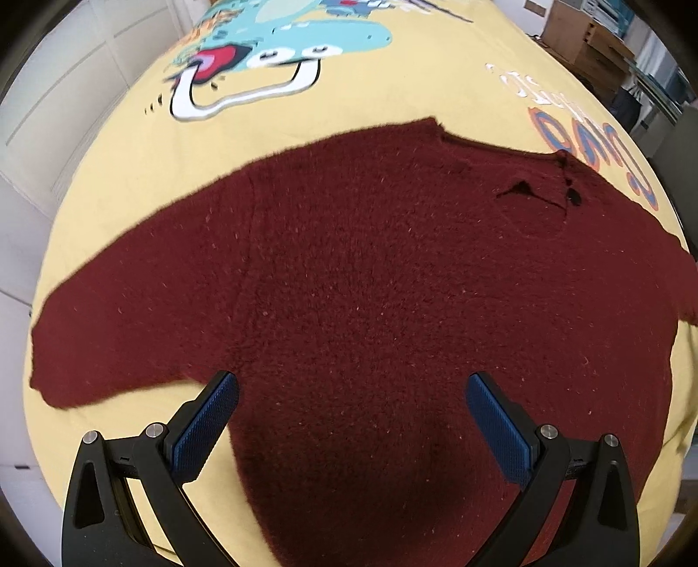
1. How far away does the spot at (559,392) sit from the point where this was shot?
0.153 metres.
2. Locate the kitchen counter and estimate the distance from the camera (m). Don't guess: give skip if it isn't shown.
skip
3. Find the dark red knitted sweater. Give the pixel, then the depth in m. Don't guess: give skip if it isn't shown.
(393,297), 0.176 metres
